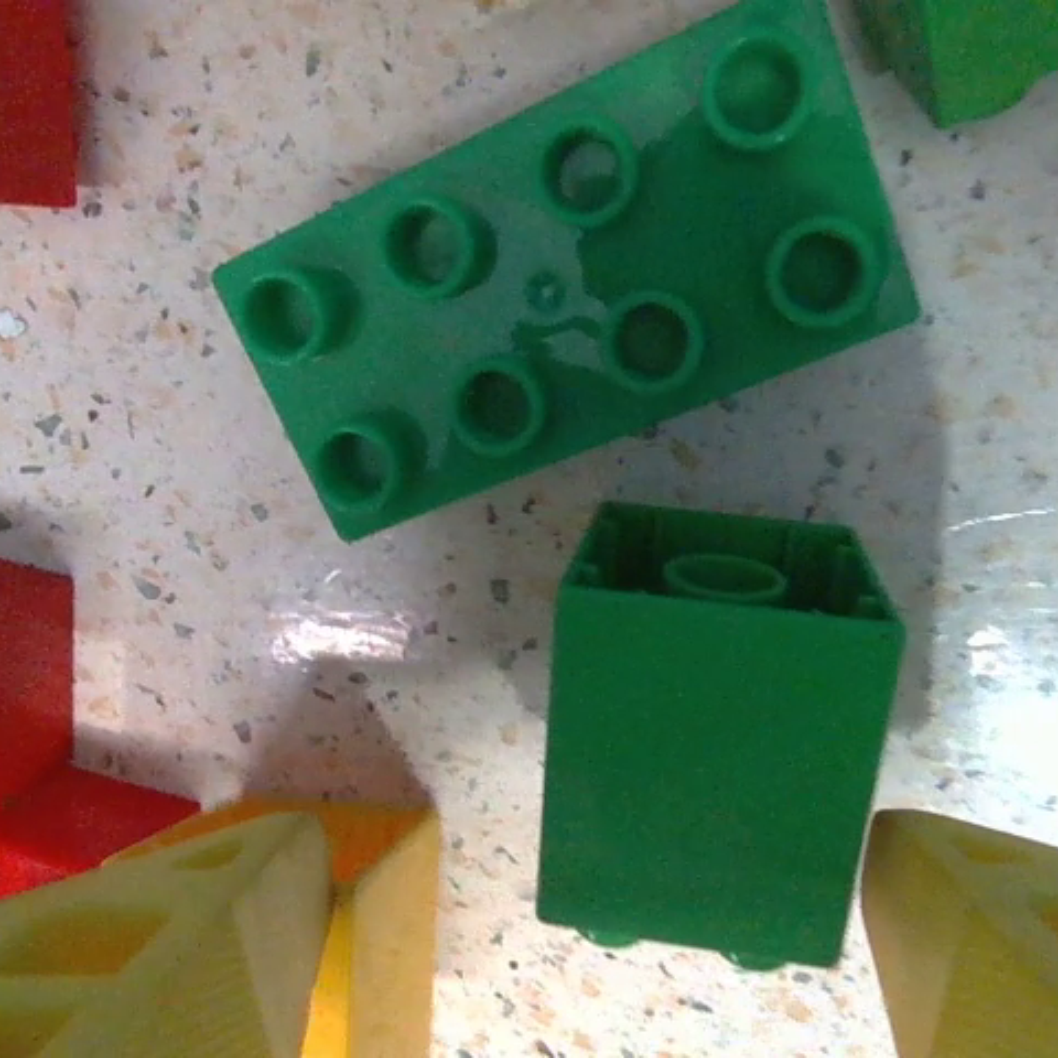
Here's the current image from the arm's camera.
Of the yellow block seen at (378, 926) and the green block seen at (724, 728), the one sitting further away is the yellow block.
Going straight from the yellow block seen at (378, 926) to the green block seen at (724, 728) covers 56 mm.
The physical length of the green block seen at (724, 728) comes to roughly 47 mm.
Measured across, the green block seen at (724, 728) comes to 31 mm.
